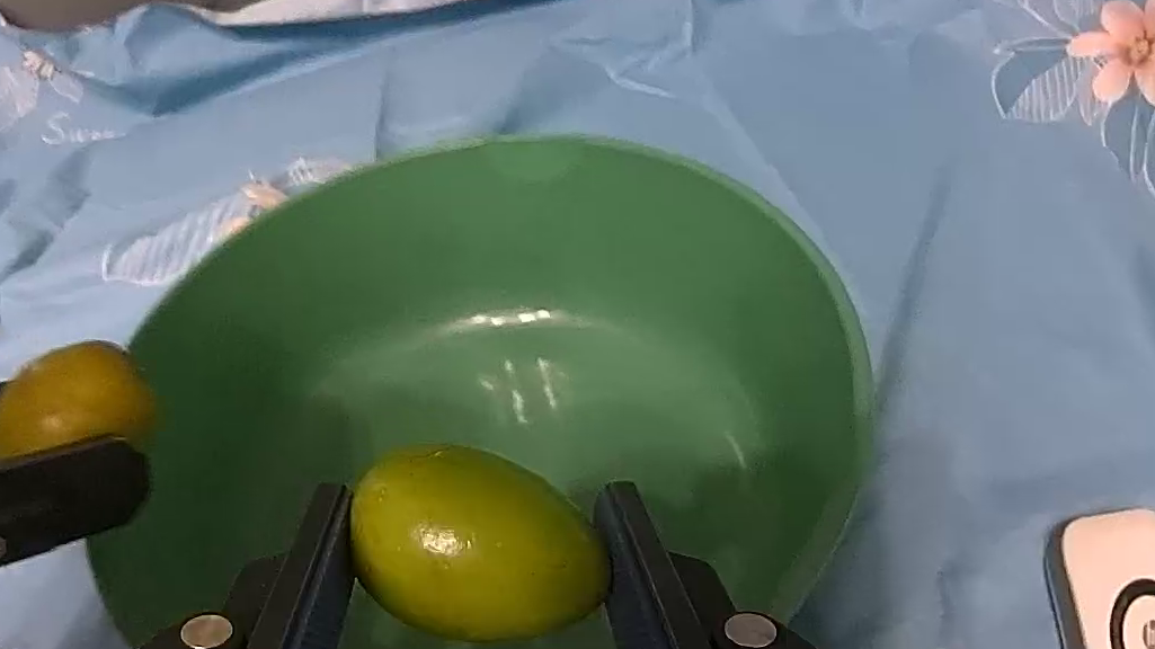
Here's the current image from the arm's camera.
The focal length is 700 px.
The real-world width of the yellow-green fruit at x=465, y=542 is close to 3.9 cm.
Measured from the camera, the yellow-green fruit at x=465, y=542 is 9.7 cm away.
The green bowl sits 25.4 cm from the camera.
